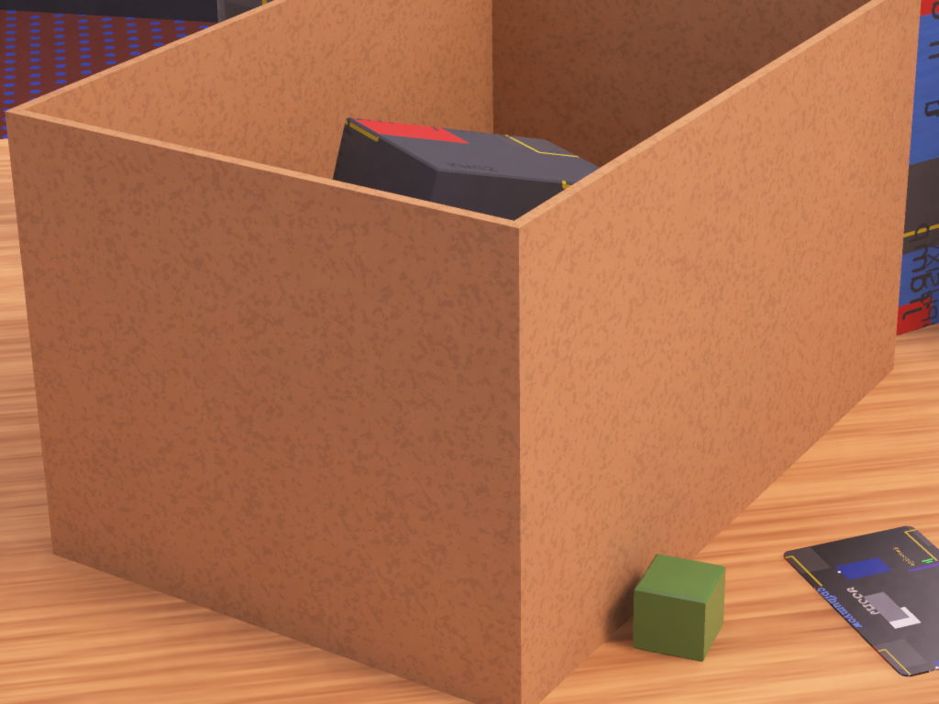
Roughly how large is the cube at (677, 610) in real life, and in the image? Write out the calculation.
Physical size ≈ 3.3 cm
Opposite edges: (669, 654), (687, 559)
Size in the image = √((687 - 669)² + (654 - 559)²) = 97 px
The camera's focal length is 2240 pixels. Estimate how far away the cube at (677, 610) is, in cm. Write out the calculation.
Distance from the camera = focal length · physical size / size in the image = 2240 · 3.3 / 97 = 76.2 cm
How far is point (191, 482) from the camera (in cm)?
76.1
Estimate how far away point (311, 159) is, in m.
0.892
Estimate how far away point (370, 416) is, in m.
0.704
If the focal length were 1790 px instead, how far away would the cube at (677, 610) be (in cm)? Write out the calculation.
Distance from the camera = focal length · physical size / size in the image = 1790 · 3.3 / 97 = 60.9 cm
